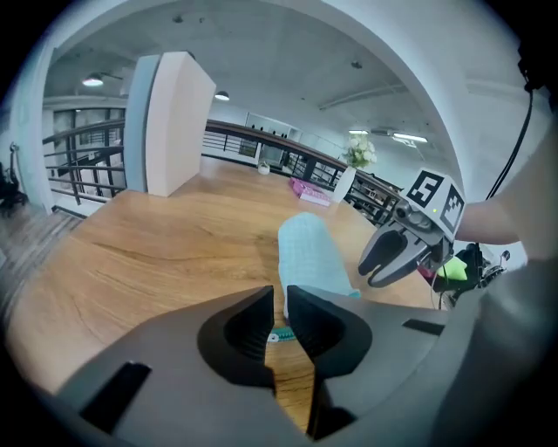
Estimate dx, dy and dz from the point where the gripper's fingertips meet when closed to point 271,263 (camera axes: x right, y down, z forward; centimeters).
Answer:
(-2.1, 1.6, 10.9)

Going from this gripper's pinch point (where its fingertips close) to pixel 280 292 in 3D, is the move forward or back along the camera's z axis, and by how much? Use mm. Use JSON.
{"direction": "forward", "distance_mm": 69}

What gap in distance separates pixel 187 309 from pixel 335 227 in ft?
1.453

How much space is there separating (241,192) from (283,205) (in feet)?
0.479

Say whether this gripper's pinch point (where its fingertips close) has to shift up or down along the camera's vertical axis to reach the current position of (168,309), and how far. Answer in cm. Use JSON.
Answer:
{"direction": "down", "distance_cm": 4.5}

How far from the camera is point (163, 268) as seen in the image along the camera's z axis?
0.463 ft

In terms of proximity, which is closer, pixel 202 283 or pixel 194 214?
pixel 202 283

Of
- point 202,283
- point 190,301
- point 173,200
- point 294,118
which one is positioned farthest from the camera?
point 294,118

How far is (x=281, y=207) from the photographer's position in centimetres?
41.6

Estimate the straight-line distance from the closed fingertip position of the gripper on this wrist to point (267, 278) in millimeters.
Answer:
92

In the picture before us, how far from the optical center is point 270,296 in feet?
0.307

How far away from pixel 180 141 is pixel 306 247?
1.224 ft

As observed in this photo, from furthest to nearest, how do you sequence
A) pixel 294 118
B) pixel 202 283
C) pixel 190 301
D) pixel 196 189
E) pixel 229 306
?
pixel 294 118
pixel 196 189
pixel 202 283
pixel 190 301
pixel 229 306

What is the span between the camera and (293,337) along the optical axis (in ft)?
0.416

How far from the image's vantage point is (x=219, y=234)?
0.761ft

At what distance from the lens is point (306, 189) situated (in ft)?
1.922

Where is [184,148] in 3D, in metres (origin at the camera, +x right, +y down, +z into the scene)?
(-0.254, -0.197, 0.281)

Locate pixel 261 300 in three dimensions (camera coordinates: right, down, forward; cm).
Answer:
(-1.2, 5.3, 8.1)

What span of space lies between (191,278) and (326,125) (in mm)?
6647

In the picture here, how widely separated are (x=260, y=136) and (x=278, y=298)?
2.857 ft

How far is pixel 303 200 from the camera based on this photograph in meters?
0.548

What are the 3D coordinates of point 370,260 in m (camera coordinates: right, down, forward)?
(0.158, 0.066, 0.197)

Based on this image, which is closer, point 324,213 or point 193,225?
point 193,225

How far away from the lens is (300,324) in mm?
82

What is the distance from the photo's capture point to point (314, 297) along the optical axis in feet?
0.256

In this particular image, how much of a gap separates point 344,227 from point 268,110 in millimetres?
5914

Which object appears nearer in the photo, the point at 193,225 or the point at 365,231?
the point at 193,225
